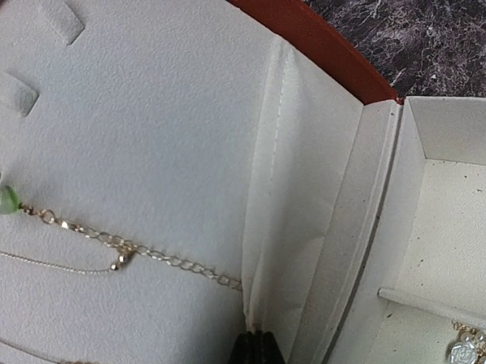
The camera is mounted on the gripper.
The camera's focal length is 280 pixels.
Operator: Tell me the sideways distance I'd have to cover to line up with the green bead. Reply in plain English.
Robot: The left-right offset of the green bead with respect to the end effector is 7.1 centimetres to the left.
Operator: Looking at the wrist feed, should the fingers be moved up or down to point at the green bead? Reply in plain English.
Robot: For pointing at the green bead, the required shift in the wrist image is up.
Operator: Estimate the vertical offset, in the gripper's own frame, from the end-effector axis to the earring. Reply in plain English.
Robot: The gripper's vertical error to the earring, expressed in its own frame, is 1.9 centimetres down.
